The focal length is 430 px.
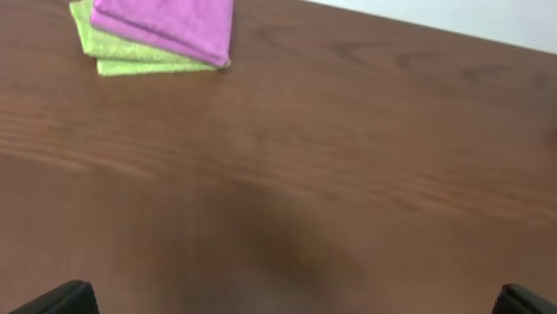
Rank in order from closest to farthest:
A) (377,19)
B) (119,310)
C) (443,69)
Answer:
(119,310) → (443,69) → (377,19)

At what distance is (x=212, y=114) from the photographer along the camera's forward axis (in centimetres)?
47.6

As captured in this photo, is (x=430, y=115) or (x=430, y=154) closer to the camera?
(x=430, y=154)

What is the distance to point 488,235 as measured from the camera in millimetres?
460

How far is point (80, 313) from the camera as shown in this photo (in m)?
0.09

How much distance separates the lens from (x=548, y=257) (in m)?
0.46

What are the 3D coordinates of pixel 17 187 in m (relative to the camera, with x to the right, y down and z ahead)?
(-0.228, 0.027, 0.380)

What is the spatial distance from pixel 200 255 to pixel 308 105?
228mm

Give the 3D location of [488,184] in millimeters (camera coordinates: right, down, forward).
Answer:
(251, 33, 504)

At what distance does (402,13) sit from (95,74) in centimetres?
47.9

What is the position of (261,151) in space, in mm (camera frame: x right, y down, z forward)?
(-18, -6, 460)

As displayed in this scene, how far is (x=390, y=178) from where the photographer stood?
1.566 feet

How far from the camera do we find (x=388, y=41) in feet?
2.07

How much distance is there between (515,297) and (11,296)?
35.8 cm

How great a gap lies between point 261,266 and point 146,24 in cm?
27.7

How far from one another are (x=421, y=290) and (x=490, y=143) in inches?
9.71

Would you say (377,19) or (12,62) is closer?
(12,62)

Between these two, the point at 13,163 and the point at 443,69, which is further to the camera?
the point at 443,69

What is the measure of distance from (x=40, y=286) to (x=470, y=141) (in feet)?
1.61

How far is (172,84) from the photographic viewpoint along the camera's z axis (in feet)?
1.60

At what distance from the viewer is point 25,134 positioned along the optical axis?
16.23 inches

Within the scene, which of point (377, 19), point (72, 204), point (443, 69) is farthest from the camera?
point (377, 19)

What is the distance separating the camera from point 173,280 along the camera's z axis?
0.36m
